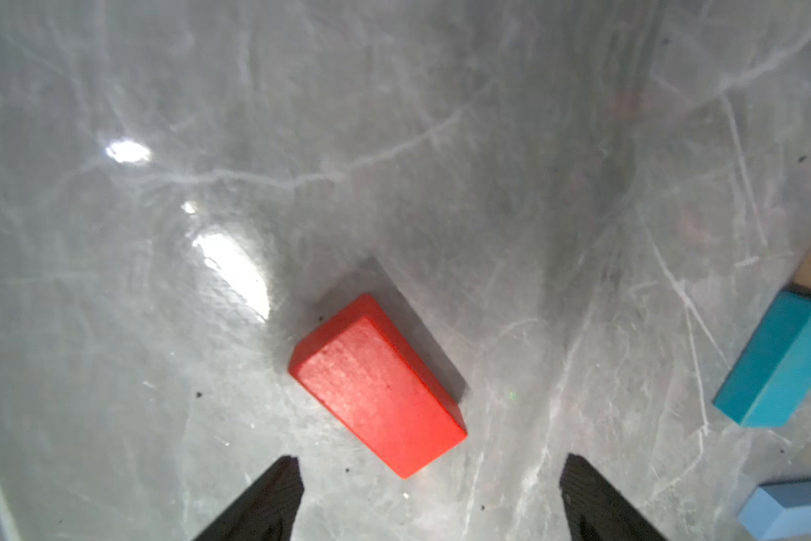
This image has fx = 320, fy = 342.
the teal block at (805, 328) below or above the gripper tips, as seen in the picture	above
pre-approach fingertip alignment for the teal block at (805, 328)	right: 0.15m, up: 0.01m
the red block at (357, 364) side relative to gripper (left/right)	left
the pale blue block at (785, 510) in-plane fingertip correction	right: 0.20m, down: 0.11m
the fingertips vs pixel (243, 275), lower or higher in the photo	lower
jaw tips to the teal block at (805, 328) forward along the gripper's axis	0.05m
